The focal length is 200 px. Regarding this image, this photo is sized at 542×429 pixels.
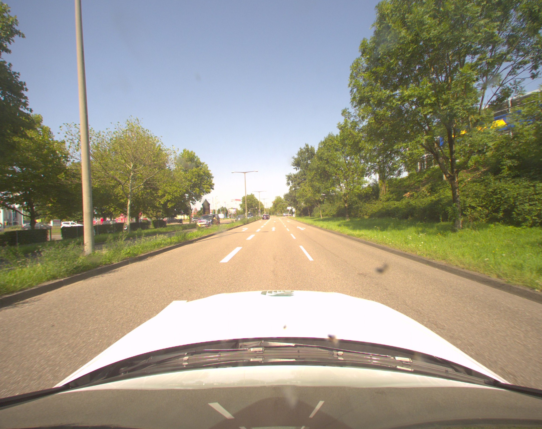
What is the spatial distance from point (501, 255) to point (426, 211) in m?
10.6

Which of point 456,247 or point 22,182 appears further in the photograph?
point 22,182

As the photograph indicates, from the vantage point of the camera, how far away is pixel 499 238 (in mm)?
7442

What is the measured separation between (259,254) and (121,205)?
1328 inches

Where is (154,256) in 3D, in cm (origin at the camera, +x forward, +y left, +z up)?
(771, 459, -162)

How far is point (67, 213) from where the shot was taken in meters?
25.3

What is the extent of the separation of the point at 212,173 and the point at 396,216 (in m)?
31.9

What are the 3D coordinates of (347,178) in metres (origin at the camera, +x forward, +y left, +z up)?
(23.87, -8.54, 4.06)

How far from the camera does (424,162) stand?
12.0 m

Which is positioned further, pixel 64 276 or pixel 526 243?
pixel 526 243

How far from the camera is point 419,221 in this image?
15305mm

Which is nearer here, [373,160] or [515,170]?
[373,160]

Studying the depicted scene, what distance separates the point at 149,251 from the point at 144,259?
852mm

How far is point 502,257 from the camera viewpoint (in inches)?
186

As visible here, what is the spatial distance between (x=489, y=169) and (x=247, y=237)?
1805cm

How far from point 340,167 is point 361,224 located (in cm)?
706

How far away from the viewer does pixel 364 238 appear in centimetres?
1056

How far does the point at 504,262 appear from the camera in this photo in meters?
4.61

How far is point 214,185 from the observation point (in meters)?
35.7

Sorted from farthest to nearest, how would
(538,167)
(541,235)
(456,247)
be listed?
1. (538,167)
2. (541,235)
3. (456,247)

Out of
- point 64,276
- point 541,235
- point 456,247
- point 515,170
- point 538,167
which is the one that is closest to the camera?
point 64,276

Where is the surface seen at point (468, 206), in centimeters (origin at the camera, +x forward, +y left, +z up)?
(1171, -1121, 36)

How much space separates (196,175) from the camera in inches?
1295
